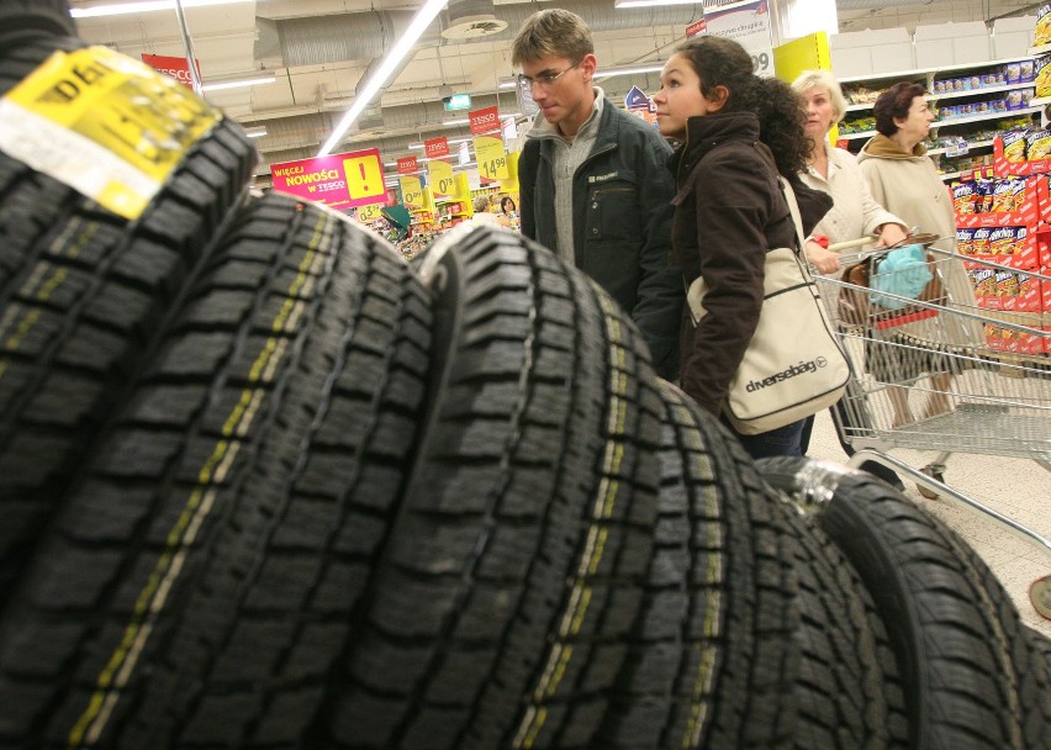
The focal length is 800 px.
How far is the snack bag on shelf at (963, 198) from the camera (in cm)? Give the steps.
Edges: (964, 181), (964, 215)
True size ~ 25.2 cm
Size in pixels = 215 - 181 = 34 px
Distance from the camera = focal length * true size / size in pixels = 800 * 25.2 / 34 = 592.9 cm
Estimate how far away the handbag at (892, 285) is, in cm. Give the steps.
Edges: (837, 306), (942, 278)
True size ~ 29.9 cm
Size in pixels = sqrt((942 - 837)**2 + (306 - 278)**2) = 109 px
Distance from the camera = focal length * true size / size in pixels = 800 * 29.9 / 109 = 219.4 cm
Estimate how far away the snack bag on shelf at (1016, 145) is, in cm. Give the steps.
Edges: (1015, 131), (1015, 163)
True size ~ 21.0 cm
Size in pixels = 163 - 131 = 32 px
Distance from the camera = focal length * true size / size in pixels = 800 * 21.0 / 32 = 525.0 cm
